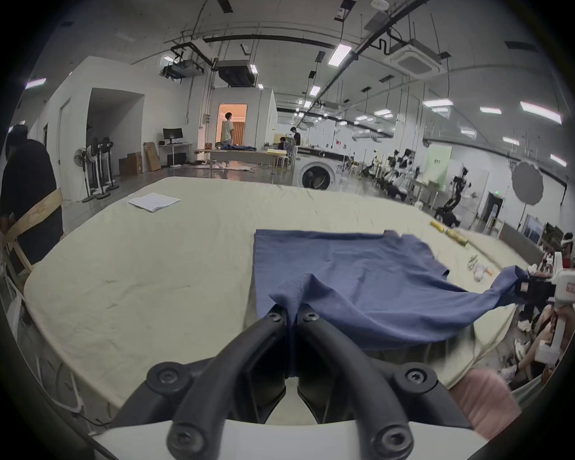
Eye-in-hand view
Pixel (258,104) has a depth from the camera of 5.4m.
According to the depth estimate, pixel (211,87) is 4.7m from the camera.
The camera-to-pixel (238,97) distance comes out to 5.2m.
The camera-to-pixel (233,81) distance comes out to 4.5m.
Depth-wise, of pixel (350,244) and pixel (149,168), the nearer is pixel (350,244).
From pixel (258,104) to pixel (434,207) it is 7.1m.
